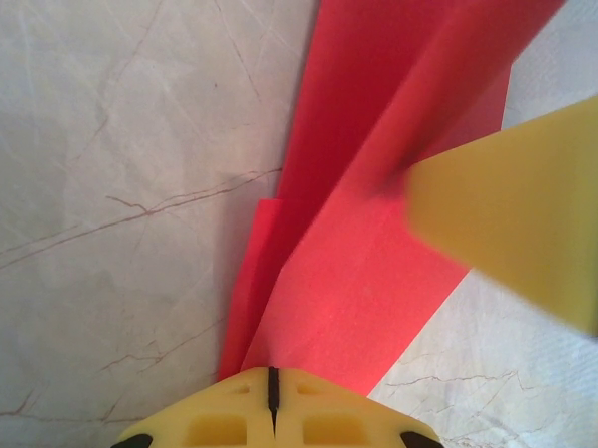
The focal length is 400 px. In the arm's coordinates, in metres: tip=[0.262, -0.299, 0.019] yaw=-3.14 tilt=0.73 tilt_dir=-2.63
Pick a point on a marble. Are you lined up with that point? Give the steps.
Marble: at (121, 125)
Going straight down, the gripper lands at: (263, 384)
Error right in the image ~ -0.031 m
Error up in the image ~ 0.059 m
Image right, in the arm's axes = (cos(yaw), sin(yaw)) = (cos(-3.14), sin(-3.14)) = (-1.000, -0.002)
Image up, in the arm's axes = (-sin(yaw), cos(yaw)) = (0.002, -1.000)
Move = error right * image right + error up * image up = -0.031 * (-1.000, -0.002) + 0.059 * (0.002, -1.000) = (0.031, -0.059) m
Goal = tip + move = (0.262, -0.299) + (0.031, -0.059) = (0.293, -0.358) m
Distance to move = sqrt(0.031**2 + (-0.059)**2) = 0.067 m
Lined up (within 0.02 m)? 0.067 >= 0.02, so no
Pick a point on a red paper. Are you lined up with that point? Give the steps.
Red paper: at (395, 69)
Going straight down, the gripper lands at: (263, 384)
Error right in the image ~ 0.043 m
Error up in the image ~ 0.081 m
Image right, in the arm's axes = (cos(yaw), sin(yaw)) = (cos(-3.14), sin(-3.14)) = (-1.000, -0.002)
Image up, in the arm's axes = (-sin(yaw), cos(yaw)) = (0.002, -1.000)
Move = error right * image right + error up * image up = 0.043 * (-1.000, -0.002) + 0.081 * (0.002, -1.000) = (-0.043, -0.081) m
Goal = tip + move = (0.262, -0.299) + (-0.043, -0.081) = (0.219, -0.380) m
Distance to move = sqrt((-0.043)**2 + (-0.081)**2) = 0.092 m
Lined up (within 0.02 m)? 0.092 >= 0.02, so no
